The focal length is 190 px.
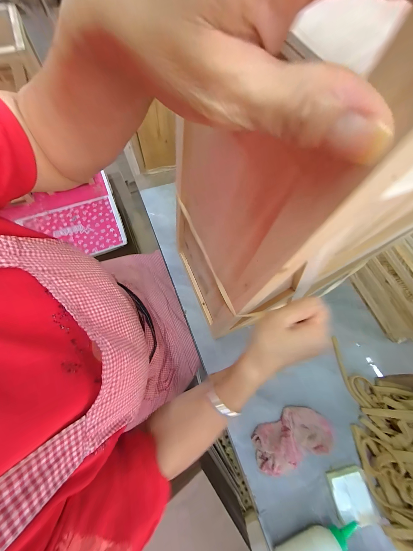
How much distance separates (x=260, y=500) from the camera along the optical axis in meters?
0.348

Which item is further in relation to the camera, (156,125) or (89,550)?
(156,125)

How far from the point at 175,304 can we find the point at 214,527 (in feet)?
1.803

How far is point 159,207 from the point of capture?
0.587 meters

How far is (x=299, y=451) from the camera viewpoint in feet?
1.174

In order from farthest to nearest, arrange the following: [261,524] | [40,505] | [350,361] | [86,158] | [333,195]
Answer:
[350,361] > [261,524] > [86,158] > [40,505] > [333,195]

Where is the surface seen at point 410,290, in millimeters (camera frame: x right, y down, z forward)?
(424, 33, 406)

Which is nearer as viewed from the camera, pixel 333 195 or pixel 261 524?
pixel 333 195

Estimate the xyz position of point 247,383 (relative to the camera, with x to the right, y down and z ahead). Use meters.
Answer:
(0.048, 0.129, 0.228)

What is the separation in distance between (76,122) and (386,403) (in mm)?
661

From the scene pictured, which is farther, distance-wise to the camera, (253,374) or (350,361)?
(350,361)

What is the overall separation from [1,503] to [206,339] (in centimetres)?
35.9

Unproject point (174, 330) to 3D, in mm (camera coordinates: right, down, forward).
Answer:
(-91, 158, 547)

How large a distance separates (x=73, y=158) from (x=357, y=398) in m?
0.640

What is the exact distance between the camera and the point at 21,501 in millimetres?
119

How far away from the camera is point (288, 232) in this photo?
125mm

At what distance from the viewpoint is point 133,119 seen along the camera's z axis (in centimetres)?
15.9

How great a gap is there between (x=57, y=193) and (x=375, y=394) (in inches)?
51.82

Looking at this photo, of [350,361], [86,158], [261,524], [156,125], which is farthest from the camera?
[156,125]

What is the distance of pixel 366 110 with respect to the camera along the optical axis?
63mm

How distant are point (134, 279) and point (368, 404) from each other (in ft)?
2.072

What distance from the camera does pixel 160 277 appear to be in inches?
23.93

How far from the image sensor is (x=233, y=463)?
667mm
